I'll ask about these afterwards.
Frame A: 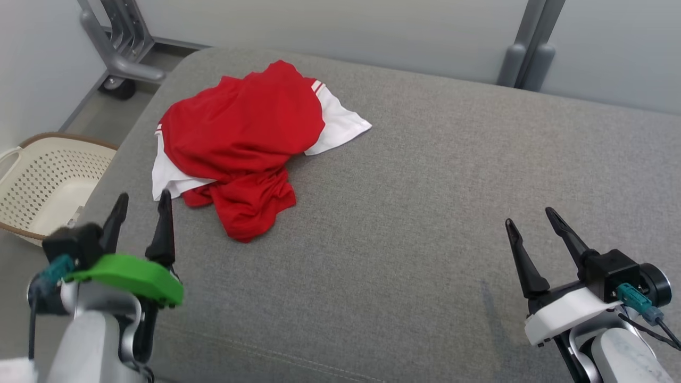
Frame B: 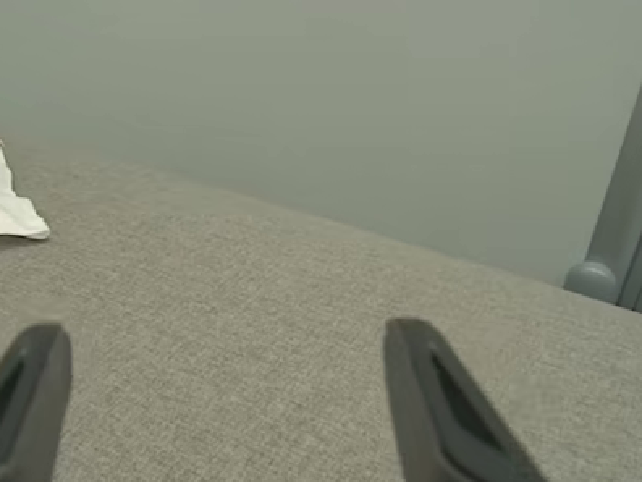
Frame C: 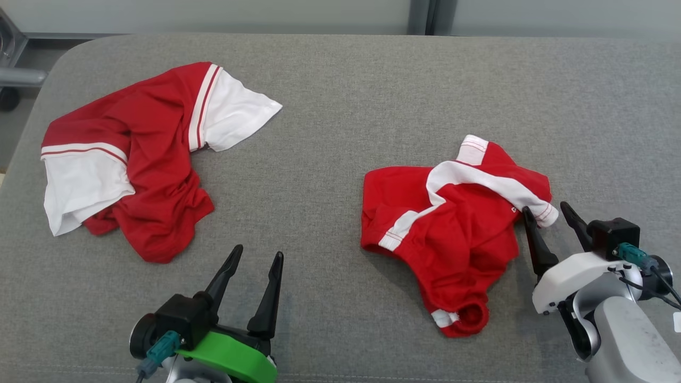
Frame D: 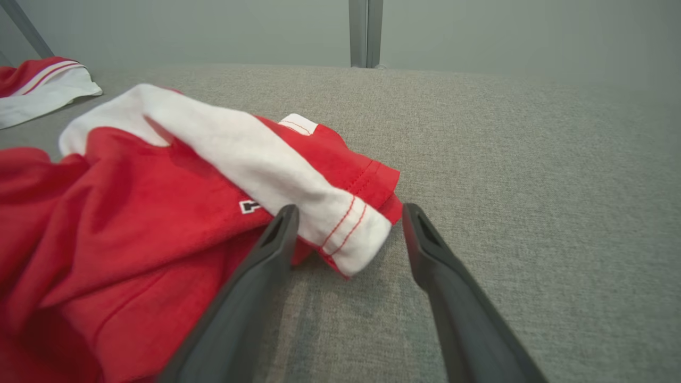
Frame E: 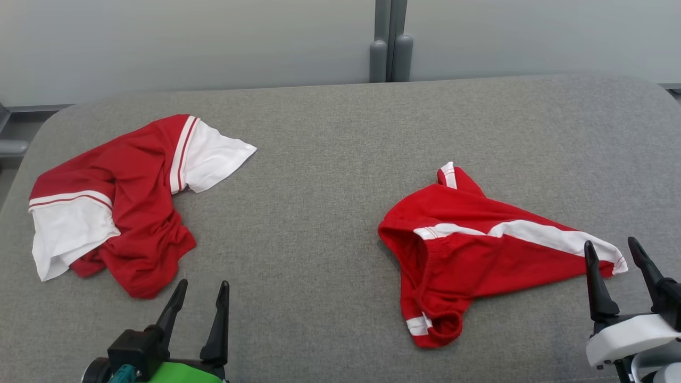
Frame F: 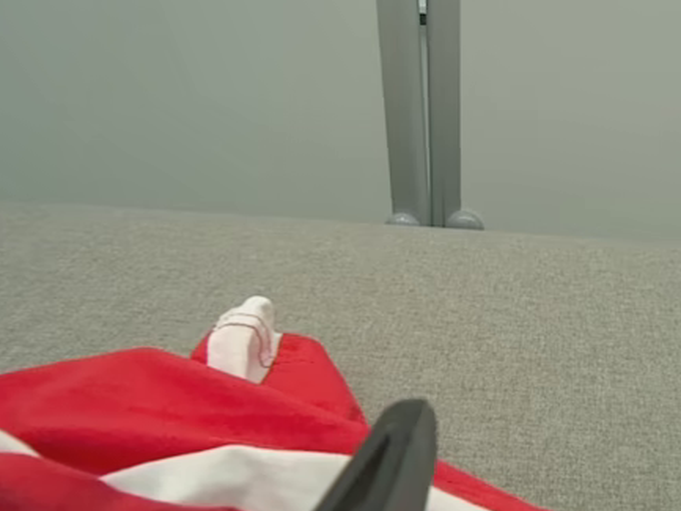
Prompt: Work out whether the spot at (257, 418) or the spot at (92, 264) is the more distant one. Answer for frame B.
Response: spot at (92, 264)

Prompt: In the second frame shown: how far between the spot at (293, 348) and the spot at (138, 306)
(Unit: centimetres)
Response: 7.0

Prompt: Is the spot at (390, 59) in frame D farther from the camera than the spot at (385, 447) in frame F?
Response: Yes

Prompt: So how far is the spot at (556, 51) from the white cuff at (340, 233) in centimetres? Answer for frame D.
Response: 67.4

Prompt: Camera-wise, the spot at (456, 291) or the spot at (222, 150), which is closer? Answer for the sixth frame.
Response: spot at (456, 291)

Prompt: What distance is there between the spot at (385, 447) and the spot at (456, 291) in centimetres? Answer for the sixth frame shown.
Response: 29.7

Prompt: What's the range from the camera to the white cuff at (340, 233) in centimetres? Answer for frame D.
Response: 9.8

